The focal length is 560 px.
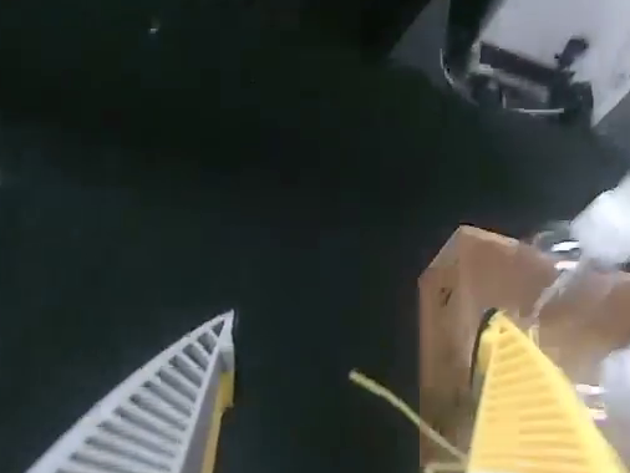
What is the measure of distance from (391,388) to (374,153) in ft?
0.511

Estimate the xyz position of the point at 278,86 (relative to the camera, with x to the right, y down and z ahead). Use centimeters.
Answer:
(-2.4, -9.9, 37.6)

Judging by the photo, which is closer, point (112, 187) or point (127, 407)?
point (127, 407)

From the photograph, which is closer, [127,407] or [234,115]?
[127,407]

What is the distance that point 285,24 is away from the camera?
0.419m

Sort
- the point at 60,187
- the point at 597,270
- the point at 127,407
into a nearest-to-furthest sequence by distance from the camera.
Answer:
the point at 127,407 < the point at 597,270 < the point at 60,187

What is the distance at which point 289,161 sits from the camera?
1.110ft

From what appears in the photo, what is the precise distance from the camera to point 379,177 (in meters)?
0.350

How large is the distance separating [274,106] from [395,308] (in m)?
0.154

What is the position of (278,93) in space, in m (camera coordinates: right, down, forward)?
(-0.024, -0.093, 0.371)

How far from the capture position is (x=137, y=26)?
374 millimetres

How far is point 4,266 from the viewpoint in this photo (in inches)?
10.00

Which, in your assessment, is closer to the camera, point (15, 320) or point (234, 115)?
point (15, 320)

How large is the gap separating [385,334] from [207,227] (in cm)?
10.7

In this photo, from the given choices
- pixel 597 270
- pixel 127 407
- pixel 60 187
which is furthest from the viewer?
pixel 60 187

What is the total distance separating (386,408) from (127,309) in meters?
0.127

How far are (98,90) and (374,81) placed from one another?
186 millimetres

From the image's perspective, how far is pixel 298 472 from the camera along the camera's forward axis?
0.234 meters

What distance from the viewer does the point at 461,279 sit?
25.3cm

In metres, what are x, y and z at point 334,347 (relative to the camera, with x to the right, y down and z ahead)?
(0.009, 0.054, 0.272)

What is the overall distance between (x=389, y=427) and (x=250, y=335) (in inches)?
2.97

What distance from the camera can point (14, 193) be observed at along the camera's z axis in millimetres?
278

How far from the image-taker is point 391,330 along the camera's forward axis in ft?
0.940
